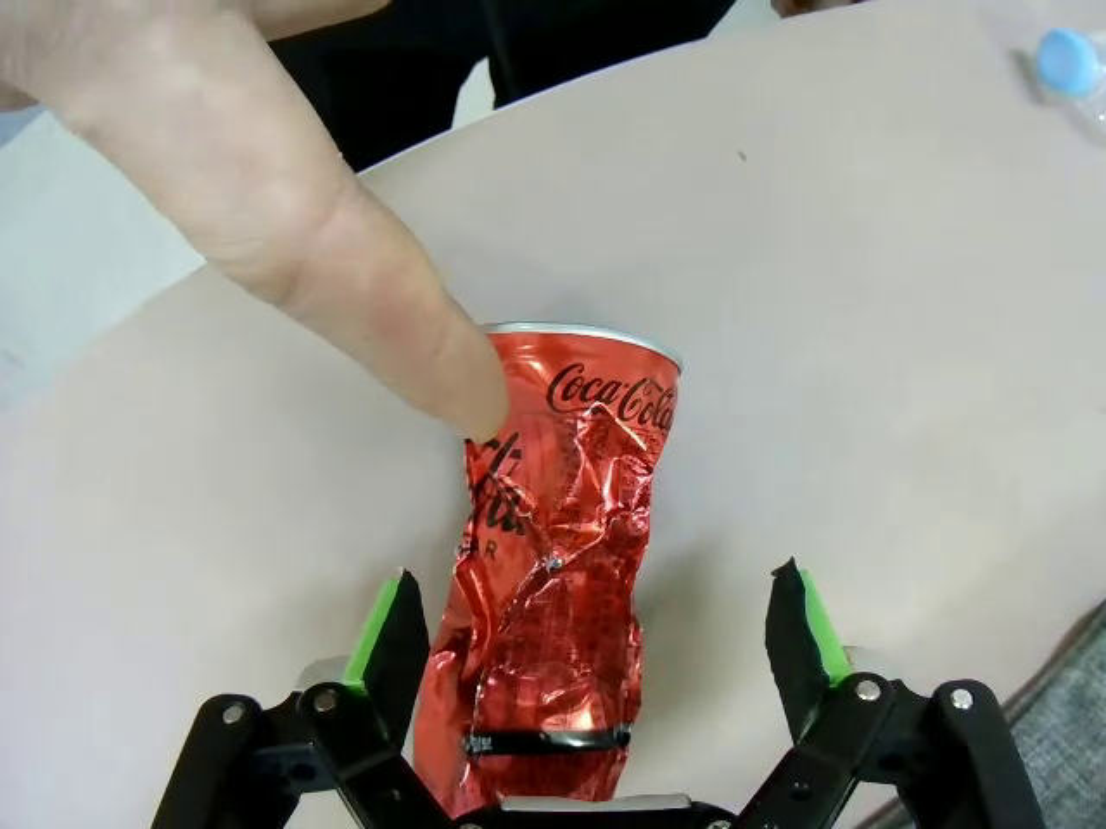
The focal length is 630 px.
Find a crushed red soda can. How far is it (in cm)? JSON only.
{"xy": [531, 681], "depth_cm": 12.8}
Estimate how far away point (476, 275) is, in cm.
17.7
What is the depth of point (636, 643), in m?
0.141
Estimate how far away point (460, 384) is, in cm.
11.7
